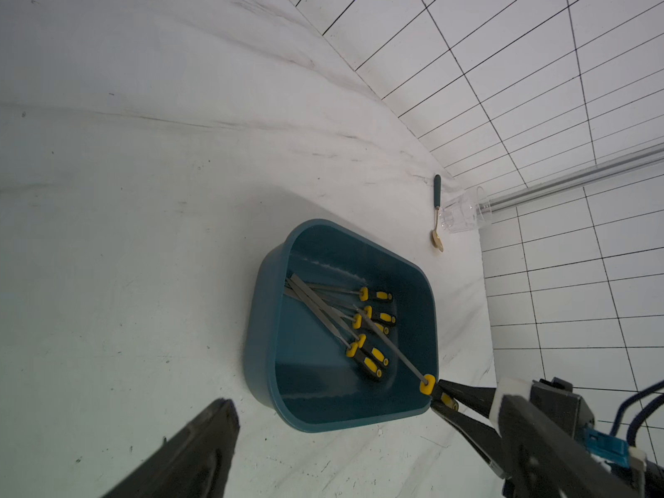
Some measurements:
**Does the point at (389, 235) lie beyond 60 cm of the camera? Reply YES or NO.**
NO.

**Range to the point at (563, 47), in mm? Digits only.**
430

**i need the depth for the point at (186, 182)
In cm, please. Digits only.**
25.2

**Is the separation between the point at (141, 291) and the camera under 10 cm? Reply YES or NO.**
NO.

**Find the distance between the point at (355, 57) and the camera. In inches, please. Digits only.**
18.7

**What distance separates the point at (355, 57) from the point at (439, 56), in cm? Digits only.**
14.3

